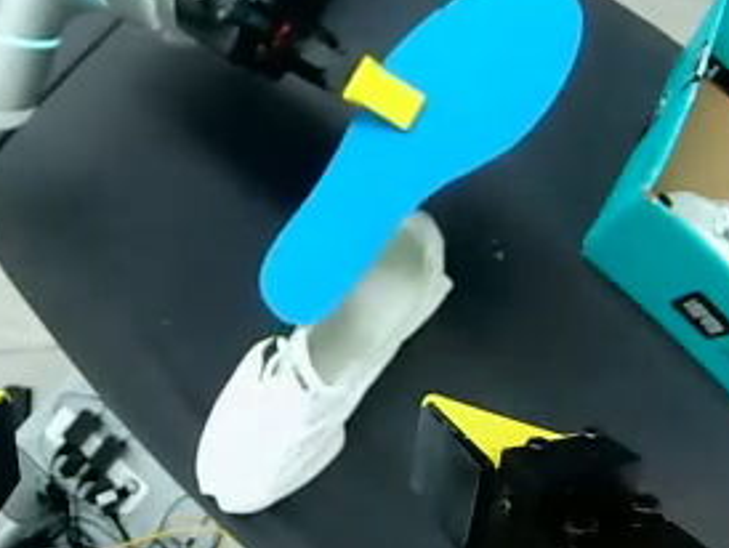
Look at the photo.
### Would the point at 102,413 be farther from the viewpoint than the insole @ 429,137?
Yes.

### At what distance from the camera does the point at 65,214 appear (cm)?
The depth is 54.3 cm.

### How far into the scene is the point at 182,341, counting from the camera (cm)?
The camera is 51.1 cm from the point at 182,341.

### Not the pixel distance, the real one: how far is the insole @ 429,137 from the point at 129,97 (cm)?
42.0 cm

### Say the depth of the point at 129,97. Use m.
Close to 0.573 m.

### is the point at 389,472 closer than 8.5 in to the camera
No.

